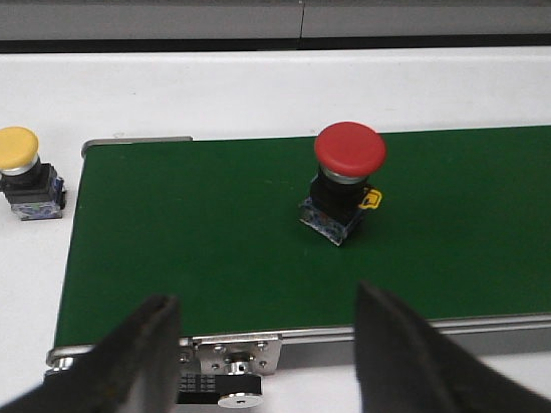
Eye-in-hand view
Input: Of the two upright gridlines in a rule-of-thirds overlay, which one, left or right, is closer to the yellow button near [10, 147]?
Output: left
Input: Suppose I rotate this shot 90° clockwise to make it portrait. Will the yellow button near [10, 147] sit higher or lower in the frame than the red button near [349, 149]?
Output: higher
